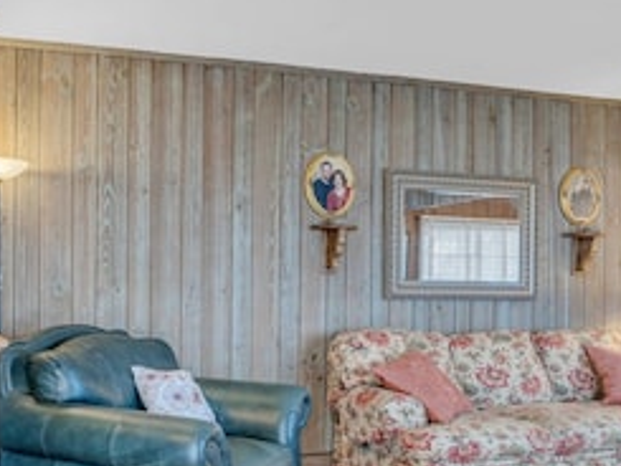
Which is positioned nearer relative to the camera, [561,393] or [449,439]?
[449,439]

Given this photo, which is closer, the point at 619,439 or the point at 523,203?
the point at 619,439

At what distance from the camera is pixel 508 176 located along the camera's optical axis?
16.9 feet

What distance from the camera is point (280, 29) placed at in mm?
3747

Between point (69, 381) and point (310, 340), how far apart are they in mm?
1890

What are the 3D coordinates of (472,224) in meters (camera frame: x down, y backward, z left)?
(-0.04, -4.99, -0.94)

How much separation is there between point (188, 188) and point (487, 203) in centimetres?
198

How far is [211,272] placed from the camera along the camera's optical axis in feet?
13.5

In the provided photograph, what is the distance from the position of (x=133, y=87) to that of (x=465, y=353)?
7.97 ft

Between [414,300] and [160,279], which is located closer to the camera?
[160,279]

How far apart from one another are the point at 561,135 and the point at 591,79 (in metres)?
0.46

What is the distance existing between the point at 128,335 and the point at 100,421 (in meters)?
1.07

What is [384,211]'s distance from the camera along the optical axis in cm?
470

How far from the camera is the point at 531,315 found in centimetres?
520

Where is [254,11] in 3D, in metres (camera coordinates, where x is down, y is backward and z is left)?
(-1.01, -3.49, 0.28)

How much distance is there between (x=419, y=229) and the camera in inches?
189

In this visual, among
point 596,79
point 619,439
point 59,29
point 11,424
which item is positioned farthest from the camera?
point 596,79

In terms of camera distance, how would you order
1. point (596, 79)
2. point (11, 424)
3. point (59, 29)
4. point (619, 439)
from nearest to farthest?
point (11, 424), point (59, 29), point (619, 439), point (596, 79)

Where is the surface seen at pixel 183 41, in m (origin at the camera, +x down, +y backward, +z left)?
(-0.98, -3.82, 0.67)

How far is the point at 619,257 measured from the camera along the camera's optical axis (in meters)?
5.63

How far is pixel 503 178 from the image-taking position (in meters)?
5.12

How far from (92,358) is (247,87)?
198 cm

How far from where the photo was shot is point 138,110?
3974 mm
